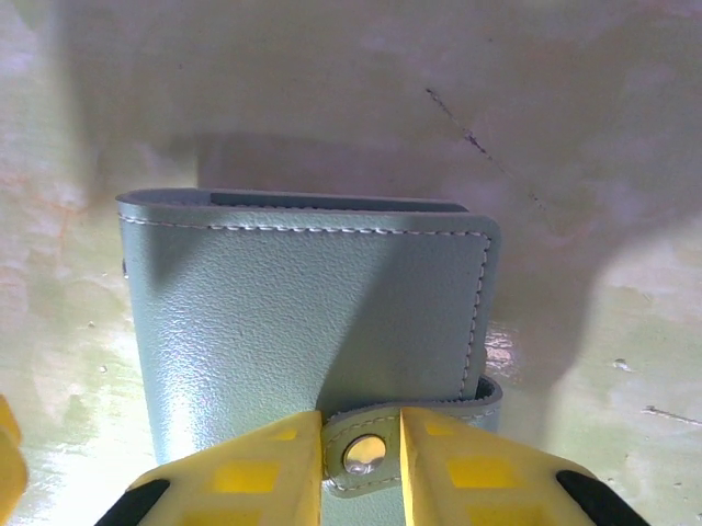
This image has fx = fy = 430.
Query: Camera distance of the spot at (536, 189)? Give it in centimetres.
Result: around 9.1 cm
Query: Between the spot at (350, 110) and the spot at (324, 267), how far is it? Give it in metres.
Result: around 0.035 m
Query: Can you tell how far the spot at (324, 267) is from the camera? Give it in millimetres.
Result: around 81 mm
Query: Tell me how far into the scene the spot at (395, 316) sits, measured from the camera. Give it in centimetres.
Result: around 8.4 cm
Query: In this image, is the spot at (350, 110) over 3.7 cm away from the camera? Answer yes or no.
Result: yes
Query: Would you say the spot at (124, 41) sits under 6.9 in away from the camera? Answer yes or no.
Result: yes
